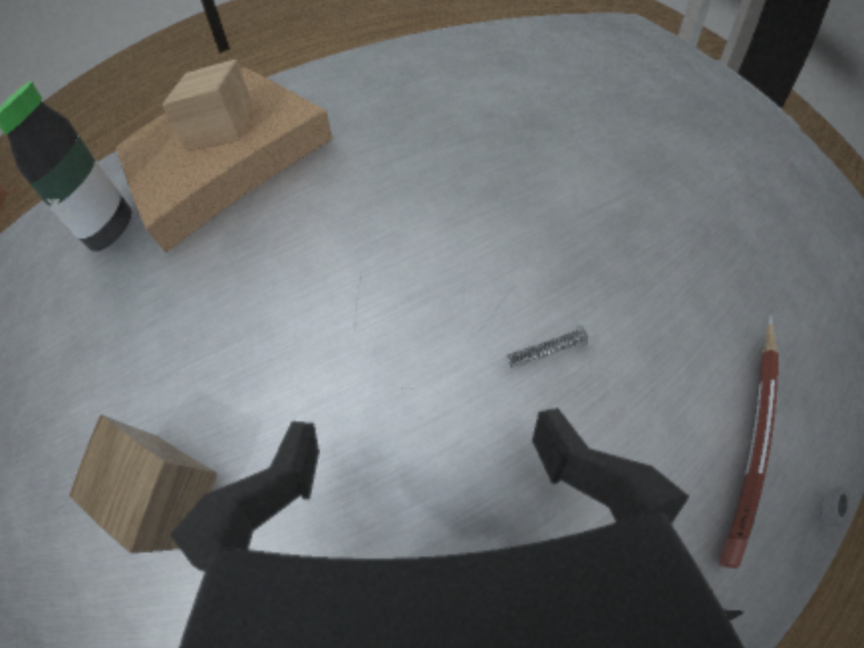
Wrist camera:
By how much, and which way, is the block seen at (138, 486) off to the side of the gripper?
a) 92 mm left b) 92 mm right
a) 92 mm left
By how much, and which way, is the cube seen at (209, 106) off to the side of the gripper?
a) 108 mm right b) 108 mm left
b) 108 mm left
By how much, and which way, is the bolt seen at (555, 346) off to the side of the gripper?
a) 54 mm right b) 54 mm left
a) 54 mm right
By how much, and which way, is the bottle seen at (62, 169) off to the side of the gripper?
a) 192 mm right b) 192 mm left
b) 192 mm left
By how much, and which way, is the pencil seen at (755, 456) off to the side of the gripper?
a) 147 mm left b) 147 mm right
b) 147 mm right
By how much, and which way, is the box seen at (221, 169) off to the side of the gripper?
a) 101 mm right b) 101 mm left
b) 101 mm left
